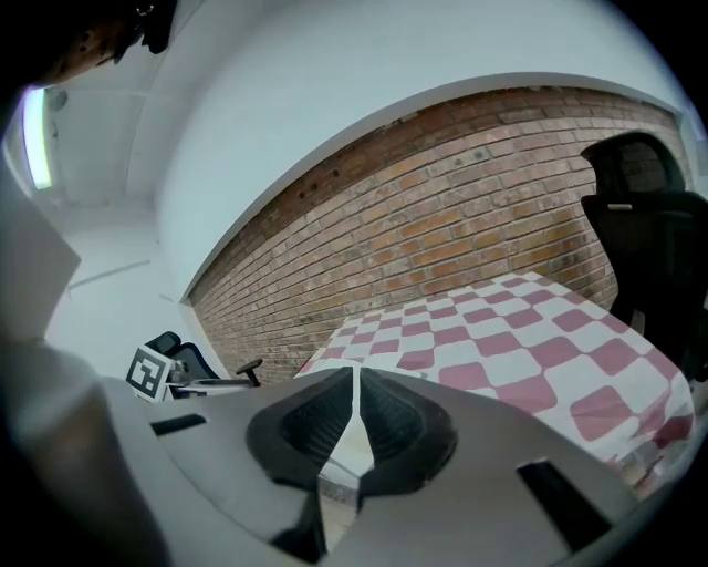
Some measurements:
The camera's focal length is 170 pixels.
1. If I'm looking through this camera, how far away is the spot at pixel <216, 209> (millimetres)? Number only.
788
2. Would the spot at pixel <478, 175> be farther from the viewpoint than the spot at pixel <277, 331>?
Nope
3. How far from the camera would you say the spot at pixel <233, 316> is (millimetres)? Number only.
1252
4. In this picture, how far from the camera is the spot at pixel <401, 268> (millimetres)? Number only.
651
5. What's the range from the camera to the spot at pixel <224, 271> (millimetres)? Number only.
1130
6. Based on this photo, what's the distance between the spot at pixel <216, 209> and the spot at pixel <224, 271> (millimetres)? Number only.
532
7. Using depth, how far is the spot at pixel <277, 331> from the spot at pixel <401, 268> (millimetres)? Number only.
913
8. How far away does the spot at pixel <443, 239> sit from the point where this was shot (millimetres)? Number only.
565
